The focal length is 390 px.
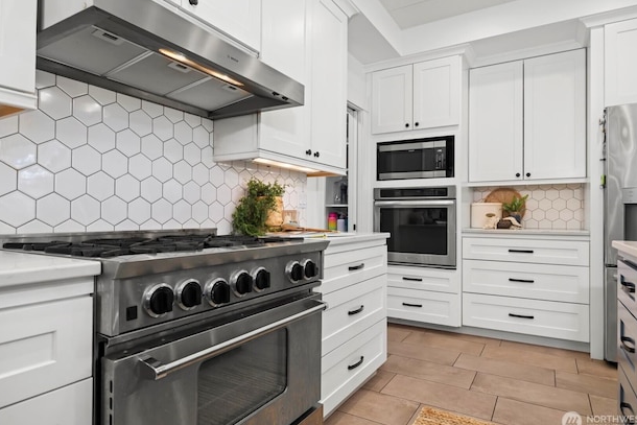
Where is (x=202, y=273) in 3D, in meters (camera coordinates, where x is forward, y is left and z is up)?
(1.09, 0.33, -0.17)

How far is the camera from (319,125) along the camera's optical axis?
2377 millimetres

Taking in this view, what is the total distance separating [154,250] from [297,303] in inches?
24.0

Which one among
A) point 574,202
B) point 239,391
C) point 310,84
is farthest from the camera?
point 574,202

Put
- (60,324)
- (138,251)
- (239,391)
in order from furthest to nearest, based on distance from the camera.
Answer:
(239,391)
(138,251)
(60,324)

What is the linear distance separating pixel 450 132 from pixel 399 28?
3.51 ft

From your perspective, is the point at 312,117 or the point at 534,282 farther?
the point at 534,282

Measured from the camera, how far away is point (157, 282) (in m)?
0.97

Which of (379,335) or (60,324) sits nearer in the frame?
(60,324)

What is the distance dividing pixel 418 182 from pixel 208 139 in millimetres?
2088

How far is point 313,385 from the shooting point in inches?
63.3

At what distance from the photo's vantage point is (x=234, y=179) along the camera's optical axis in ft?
7.25

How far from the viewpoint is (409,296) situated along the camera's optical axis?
3.53m

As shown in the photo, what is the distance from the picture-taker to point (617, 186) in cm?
265

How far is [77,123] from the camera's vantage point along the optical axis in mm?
1492

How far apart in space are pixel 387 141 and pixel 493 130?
38.5 inches

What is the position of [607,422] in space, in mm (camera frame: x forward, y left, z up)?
(1944, -1469, -1068)

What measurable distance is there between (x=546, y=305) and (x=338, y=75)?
241cm

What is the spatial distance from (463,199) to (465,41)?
1381 millimetres

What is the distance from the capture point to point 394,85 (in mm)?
3685

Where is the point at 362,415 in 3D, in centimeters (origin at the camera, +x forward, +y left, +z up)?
(200, -23, -105)

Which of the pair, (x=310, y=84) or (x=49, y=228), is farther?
(x=310, y=84)

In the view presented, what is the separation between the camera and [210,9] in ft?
5.13
